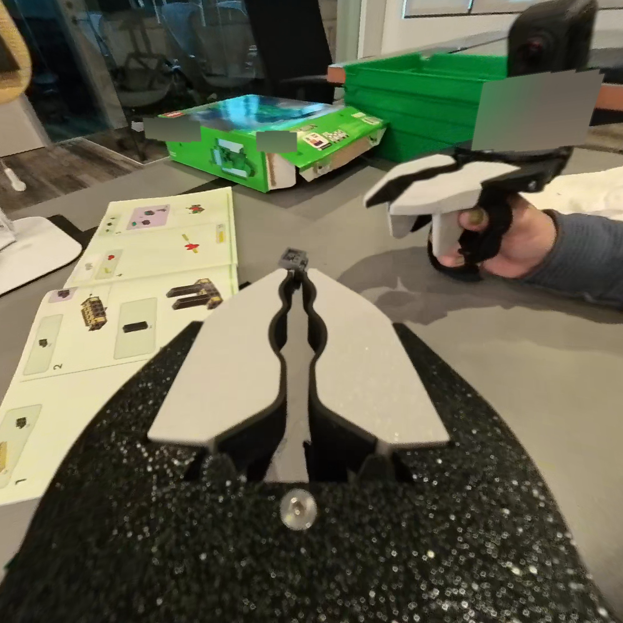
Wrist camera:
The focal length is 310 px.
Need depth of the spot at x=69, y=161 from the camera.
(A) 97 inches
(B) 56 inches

(A)

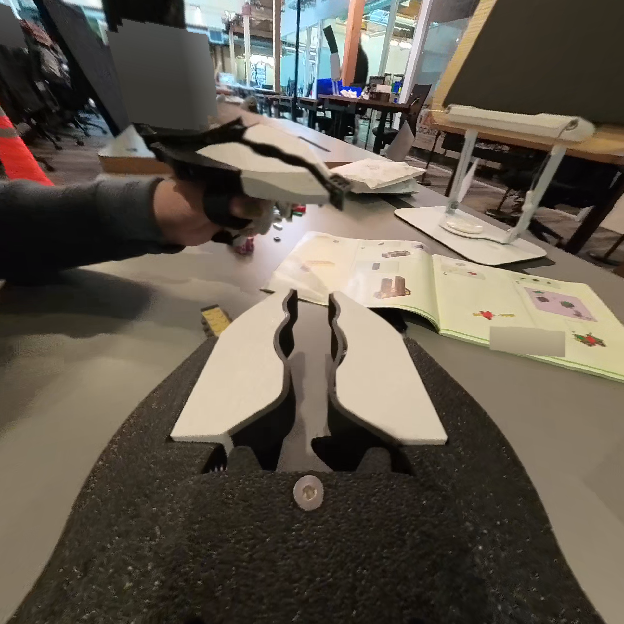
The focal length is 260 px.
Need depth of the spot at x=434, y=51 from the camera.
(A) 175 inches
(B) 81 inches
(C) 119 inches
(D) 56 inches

(A)

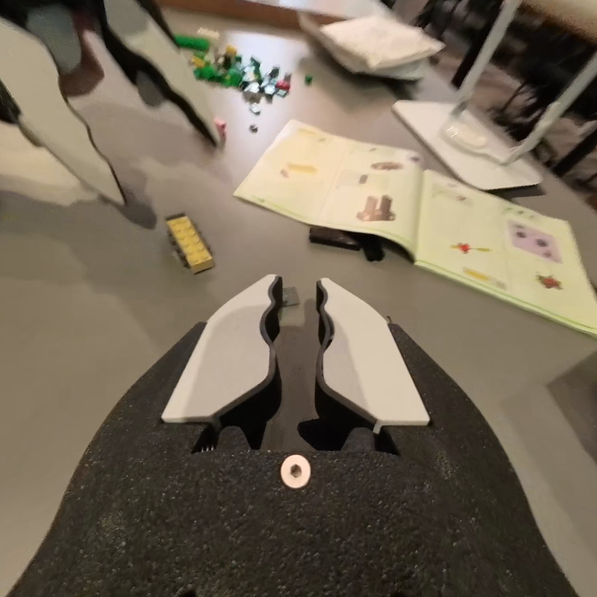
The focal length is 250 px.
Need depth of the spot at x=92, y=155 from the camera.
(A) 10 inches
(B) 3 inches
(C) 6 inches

(C)

